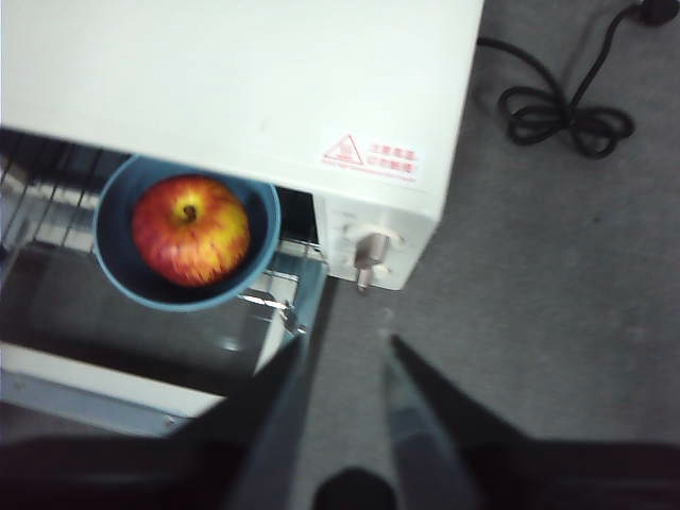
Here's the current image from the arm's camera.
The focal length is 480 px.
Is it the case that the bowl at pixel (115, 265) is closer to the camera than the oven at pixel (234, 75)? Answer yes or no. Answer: no
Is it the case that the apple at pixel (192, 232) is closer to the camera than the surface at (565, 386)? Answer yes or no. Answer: yes
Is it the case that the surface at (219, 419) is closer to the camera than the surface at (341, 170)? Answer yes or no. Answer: yes
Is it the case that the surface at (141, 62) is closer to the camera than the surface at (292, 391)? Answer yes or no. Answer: no
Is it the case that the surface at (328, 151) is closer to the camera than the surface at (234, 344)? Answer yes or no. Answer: yes
